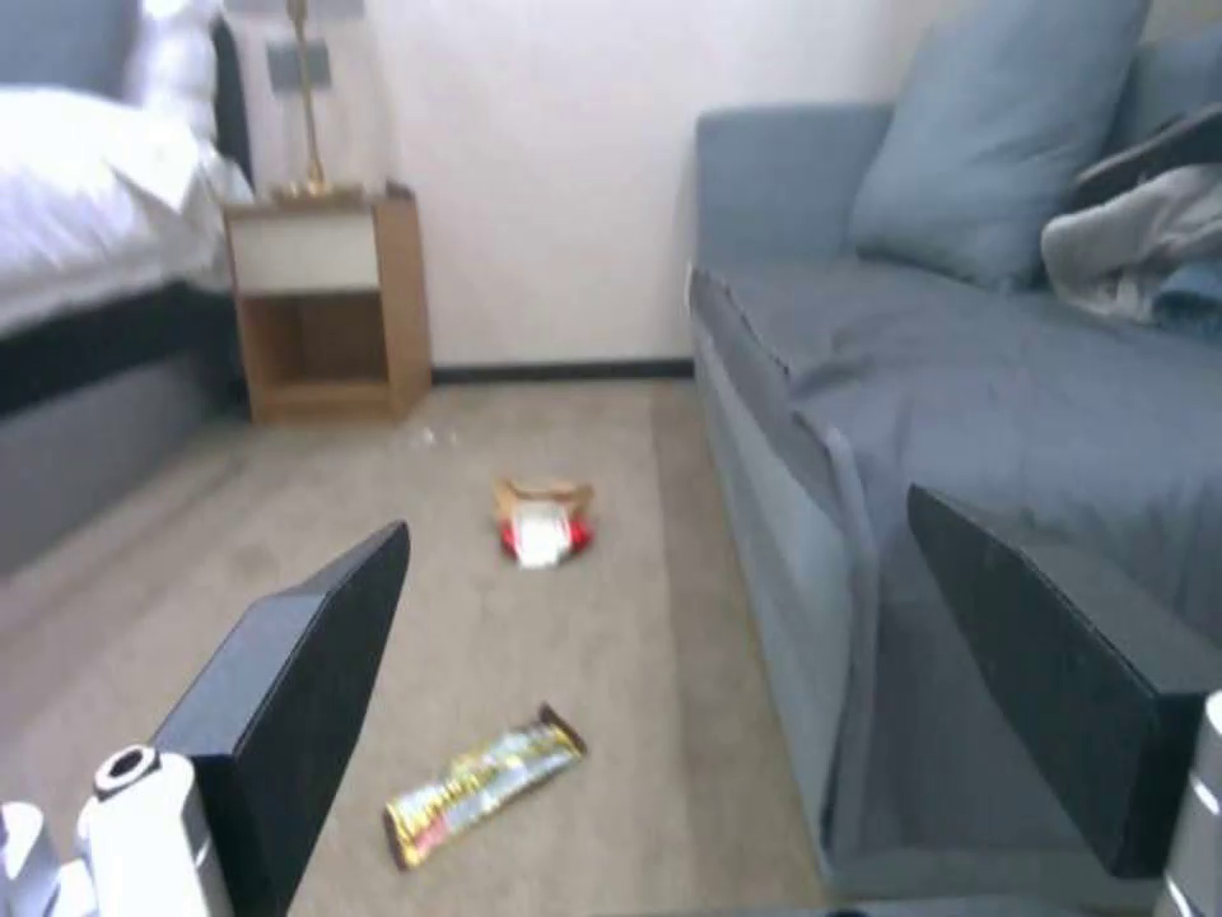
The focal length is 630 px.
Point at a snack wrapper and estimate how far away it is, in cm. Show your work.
Position in the image: (485, 778)
Endpoints: (460, 756), (496, 811)
Span in the image = √((496 − 460)² + (811 − 756)²) = 66 px
Real span ≈ 7.1 cm
Depth = focal length × real span / span in the image = 630 × 7.1 / 66 = 67.8 cm
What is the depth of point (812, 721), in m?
0.489
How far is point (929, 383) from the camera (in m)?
0.543
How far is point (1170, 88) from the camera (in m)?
0.929
